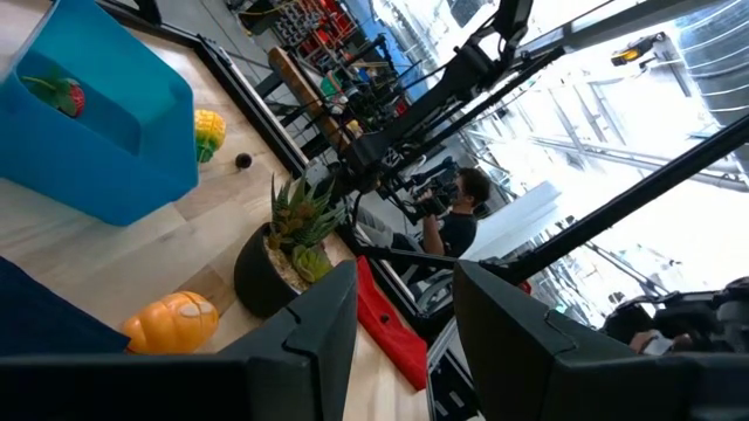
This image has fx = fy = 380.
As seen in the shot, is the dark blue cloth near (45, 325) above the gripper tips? No.
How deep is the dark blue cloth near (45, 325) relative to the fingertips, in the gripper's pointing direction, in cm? About 7.4 cm along the axis.
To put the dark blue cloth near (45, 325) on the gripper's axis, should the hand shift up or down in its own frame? Shift down.
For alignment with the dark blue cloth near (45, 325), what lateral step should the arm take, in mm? Should be 191 mm to the left.
